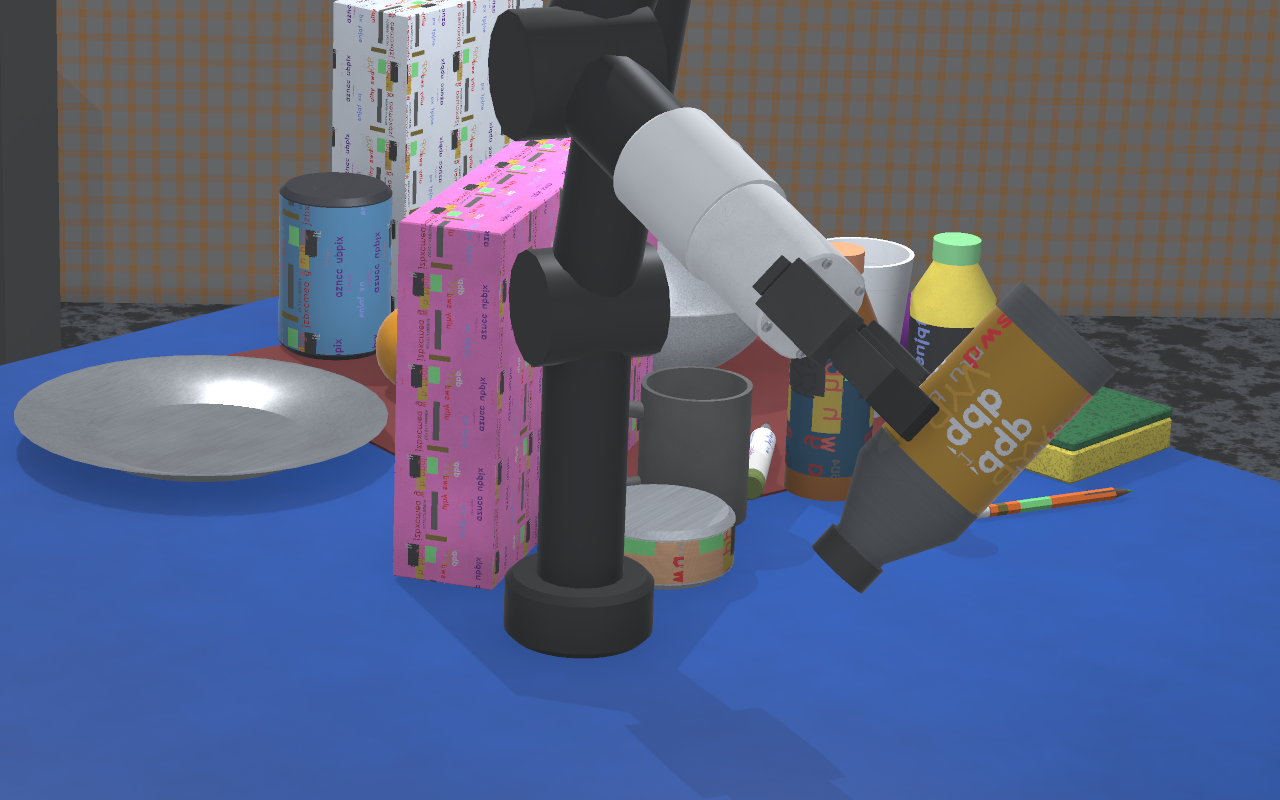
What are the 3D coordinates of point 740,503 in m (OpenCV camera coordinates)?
(0.059, 0.061, 2.200)

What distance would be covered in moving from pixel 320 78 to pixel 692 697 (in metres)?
3.717

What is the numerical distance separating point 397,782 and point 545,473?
0.223 m

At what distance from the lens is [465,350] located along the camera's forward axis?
80.72 inches

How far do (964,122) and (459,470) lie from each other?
3.687 m

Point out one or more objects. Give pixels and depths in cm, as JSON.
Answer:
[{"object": "can", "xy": [679, 534], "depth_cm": 209.4}, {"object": "mug", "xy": [695, 432], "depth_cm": 216.9}]

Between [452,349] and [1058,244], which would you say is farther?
[1058,244]

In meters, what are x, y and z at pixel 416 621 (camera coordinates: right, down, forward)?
(-0.122, 0.121, 2.047)

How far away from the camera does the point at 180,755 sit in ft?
6.131

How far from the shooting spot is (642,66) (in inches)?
69.22

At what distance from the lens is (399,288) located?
6.730 feet

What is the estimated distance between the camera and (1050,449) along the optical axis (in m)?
2.299

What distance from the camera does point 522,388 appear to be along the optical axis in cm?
209.5

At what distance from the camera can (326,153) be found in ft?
18.463

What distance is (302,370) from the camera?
94.11 inches

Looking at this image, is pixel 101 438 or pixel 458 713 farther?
pixel 101 438

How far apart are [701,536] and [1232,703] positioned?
0.313 m

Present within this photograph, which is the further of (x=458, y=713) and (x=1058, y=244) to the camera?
(x=1058, y=244)
